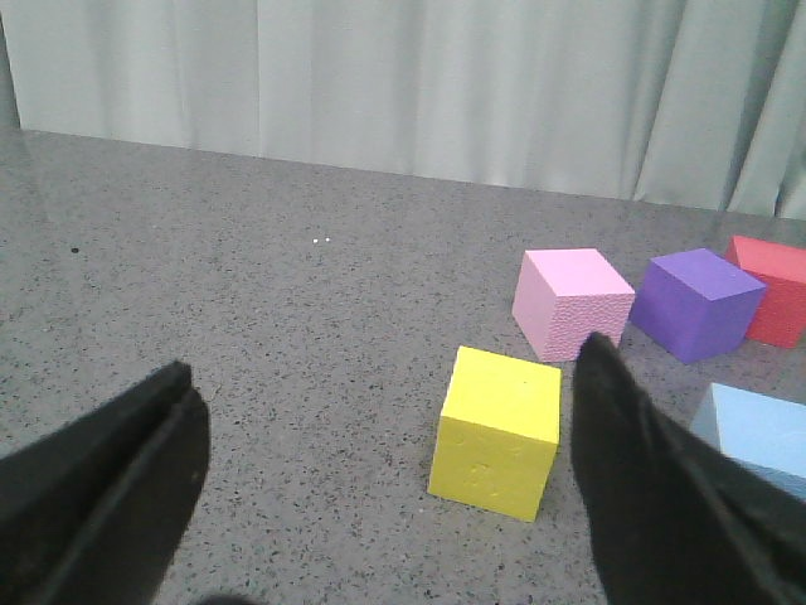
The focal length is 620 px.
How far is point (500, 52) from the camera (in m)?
0.658
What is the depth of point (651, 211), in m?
0.704
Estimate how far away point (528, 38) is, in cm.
64.7
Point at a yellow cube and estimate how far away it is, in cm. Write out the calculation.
Position in the image: (499, 419)
Edges: (479, 507), (516, 359)
Size in pixels = sqrt((516 - 479)**2 + (507 - 359)**2) = 153 px
Physical size ~ 8.3 cm
Depth = focal length * physical size / size in pixels = 620 * 8.3 / 153 = 33.6 cm
